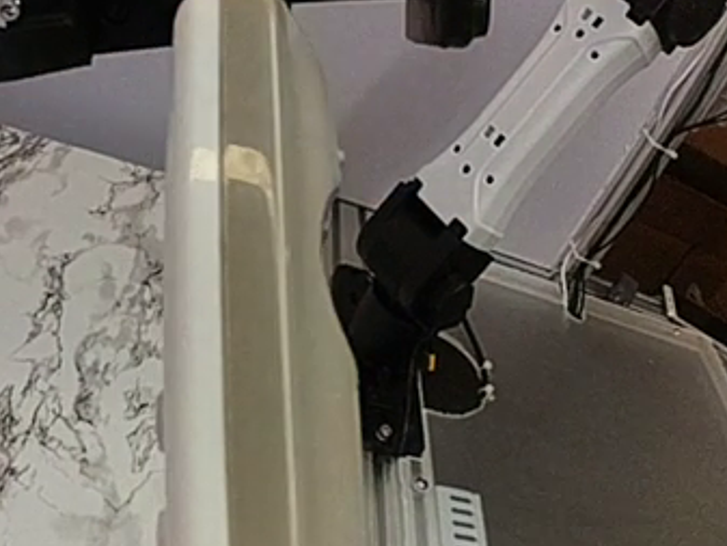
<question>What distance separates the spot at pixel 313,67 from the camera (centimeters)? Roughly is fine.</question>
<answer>10 cm</answer>
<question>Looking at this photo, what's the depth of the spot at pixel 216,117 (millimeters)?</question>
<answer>80 mm</answer>
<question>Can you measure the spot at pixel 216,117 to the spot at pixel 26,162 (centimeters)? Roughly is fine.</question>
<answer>60 cm</answer>
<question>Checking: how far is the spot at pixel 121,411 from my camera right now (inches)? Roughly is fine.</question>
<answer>18 in</answer>
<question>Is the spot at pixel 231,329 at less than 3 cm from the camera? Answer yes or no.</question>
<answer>no</answer>
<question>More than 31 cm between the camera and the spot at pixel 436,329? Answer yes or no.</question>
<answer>yes</answer>
